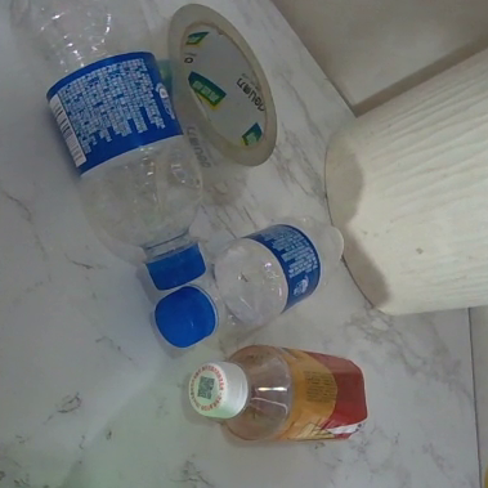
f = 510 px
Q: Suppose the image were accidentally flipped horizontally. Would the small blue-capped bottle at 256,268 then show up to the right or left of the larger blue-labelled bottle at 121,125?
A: Left.
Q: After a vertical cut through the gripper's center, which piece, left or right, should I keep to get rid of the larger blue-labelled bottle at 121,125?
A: Right.
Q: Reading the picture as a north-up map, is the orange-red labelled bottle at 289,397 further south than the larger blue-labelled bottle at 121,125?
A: Yes.
